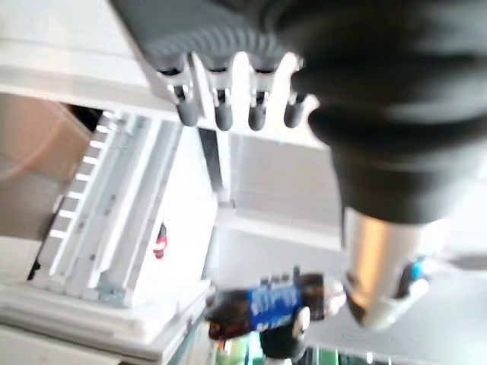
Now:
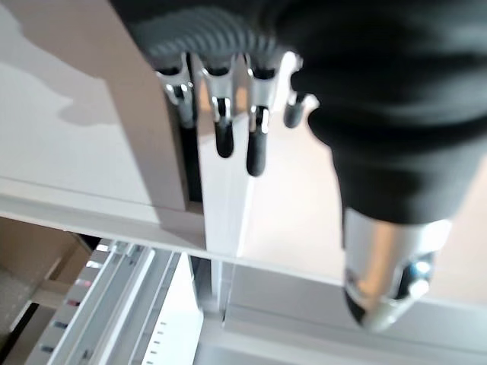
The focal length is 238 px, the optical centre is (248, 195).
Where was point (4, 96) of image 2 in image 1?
out of view
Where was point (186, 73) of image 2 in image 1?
on the gripper
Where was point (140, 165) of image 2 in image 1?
out of view
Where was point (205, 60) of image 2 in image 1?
on the gripper
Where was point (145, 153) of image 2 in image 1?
out of view
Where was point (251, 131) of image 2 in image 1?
moved
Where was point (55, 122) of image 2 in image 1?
out of view
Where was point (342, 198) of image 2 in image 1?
on the gripper
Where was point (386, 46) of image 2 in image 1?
on the gripper
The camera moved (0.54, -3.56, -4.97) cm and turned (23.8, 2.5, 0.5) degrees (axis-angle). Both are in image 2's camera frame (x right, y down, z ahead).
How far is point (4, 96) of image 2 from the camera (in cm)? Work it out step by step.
In image 1: out of view, so can't triangulate
Depth by eye ≈ 21.6 cm
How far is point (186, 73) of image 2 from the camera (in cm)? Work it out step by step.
In image 1: it moves with the camera, so can't triangulate
Depth by eye ≈ 11.3 cm
